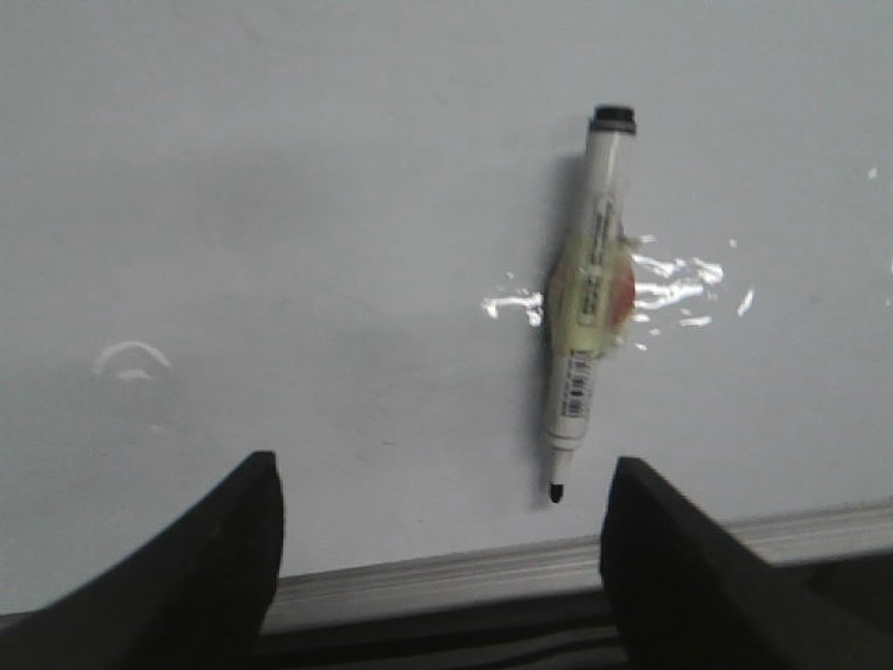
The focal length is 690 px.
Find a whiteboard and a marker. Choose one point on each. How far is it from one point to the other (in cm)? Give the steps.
Whiteboard: pixel (274, 208), depth ≈ 24.5 cm
Marker: pixel (590, 299), depth ≈ 22.4 cm
Gap across the image ≈ 11.3 cm
Depth gap = 24.5 - 22.4 = 2.1 cm
Total distance = sqrt(gap across the image^2 + depth gap^2) = sqrt(11.3^2 + 2.1^2) = 11.5 cm
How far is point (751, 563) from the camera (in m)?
0.082
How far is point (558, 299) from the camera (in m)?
0.233
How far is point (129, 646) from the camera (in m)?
0.063
